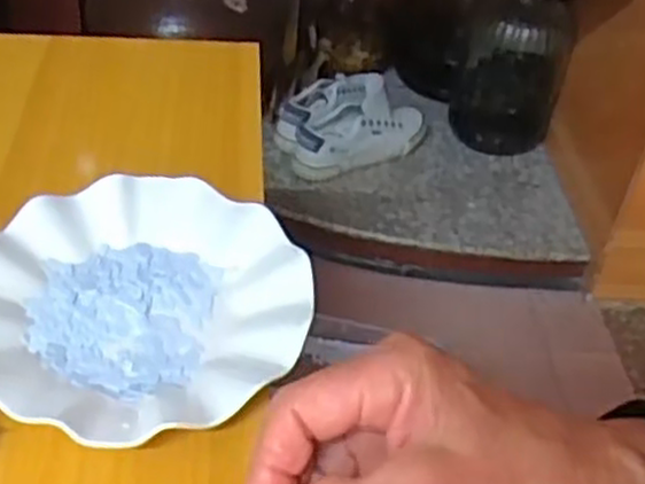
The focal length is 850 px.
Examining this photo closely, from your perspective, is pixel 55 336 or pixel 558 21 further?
pixel 558 21

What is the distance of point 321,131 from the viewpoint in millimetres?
1335

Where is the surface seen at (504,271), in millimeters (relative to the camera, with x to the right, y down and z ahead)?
(261, 42, 1242)

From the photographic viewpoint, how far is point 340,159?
130.4 cm

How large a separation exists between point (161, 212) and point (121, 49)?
0.254m

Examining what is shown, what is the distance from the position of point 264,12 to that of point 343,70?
10.60 inches

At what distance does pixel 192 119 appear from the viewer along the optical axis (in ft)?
2.547

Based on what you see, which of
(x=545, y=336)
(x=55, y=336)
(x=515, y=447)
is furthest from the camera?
(x=545, y=336)

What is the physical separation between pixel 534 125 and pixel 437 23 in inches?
11.77

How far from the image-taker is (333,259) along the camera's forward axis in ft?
4.082

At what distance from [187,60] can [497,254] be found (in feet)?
2.125

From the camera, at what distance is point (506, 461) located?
27.3cm

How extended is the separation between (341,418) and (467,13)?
127.3 centimetres

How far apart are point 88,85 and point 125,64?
0.154 ft

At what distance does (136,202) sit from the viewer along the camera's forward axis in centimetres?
51.0

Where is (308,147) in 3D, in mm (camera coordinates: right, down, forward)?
(-22, -144, 1289)

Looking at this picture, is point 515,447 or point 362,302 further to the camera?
point 362,302

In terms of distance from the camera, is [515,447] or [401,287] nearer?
[515,447]

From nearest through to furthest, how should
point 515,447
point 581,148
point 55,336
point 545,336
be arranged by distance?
point 515,447, point 55,336, point 545,336, point 581,148

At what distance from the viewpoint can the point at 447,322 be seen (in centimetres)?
120.1

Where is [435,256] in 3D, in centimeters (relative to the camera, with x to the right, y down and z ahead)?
(16.2, 2.1, 123.1)

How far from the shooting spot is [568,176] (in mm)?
1358

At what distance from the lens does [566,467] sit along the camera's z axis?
27.8cm
